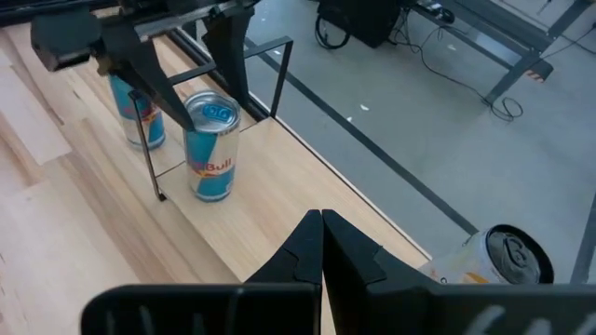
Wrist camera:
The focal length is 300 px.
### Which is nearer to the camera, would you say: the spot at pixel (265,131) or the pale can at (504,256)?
pale can at (504,256)

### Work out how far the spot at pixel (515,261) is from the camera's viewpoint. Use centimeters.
23

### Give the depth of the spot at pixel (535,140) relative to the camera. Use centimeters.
223

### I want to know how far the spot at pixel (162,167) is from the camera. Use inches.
17

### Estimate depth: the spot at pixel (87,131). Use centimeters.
44

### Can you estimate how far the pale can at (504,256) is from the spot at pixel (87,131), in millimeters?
524

